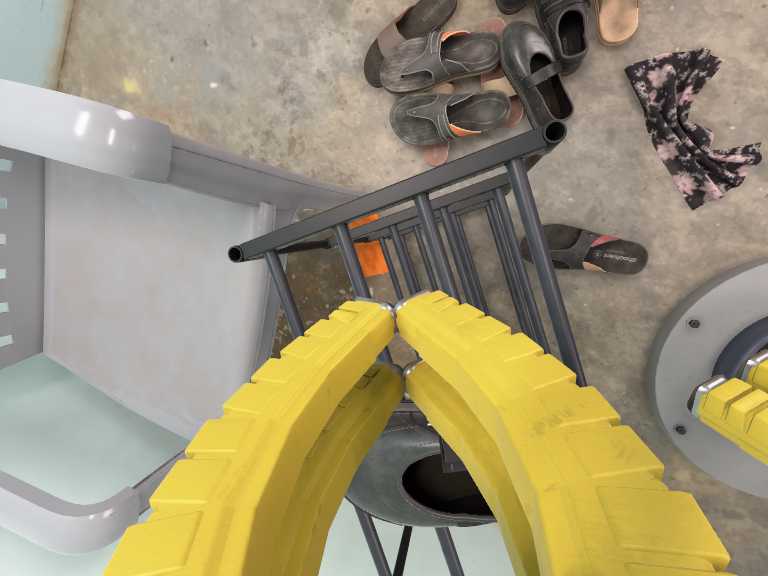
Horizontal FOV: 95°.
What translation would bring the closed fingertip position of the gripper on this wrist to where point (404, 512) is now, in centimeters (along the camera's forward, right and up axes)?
(12.2, 0.9, -14.8)

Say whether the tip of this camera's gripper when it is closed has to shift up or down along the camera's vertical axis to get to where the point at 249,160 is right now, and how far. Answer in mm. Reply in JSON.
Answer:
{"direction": "up", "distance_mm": 203}

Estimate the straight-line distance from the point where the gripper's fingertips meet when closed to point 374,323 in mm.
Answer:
28

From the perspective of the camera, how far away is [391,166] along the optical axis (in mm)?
888

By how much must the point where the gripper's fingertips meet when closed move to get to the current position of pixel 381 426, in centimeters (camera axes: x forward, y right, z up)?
(-1.4, -0.8, -2.8)

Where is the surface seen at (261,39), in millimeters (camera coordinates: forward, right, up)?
(917, -322, 652)

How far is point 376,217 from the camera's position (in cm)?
91.3

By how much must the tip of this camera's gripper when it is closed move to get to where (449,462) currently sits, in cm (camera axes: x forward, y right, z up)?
(3.1, 2.6, -6.5)

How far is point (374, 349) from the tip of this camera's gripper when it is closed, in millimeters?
25

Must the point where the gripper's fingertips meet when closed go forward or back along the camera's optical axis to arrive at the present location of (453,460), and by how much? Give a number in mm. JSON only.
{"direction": "forward", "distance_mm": 30}

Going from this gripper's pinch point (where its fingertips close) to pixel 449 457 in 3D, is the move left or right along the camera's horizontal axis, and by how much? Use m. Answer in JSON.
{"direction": "right", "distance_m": 0.026}

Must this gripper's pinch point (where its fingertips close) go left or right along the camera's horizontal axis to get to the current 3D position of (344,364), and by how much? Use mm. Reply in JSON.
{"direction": "left", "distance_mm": 19}

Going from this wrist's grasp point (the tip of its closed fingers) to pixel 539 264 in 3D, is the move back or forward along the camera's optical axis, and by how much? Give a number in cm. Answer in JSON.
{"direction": "forward", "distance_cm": 11.4}

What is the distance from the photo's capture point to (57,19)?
1.03 meters

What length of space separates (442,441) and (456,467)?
0.01m

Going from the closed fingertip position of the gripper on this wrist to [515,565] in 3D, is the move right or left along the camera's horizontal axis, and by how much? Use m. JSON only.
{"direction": "right", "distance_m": 0.025}

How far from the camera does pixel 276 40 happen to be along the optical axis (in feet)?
2.98

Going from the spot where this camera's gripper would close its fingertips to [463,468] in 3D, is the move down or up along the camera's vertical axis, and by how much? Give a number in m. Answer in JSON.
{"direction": "down", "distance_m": 0.067}
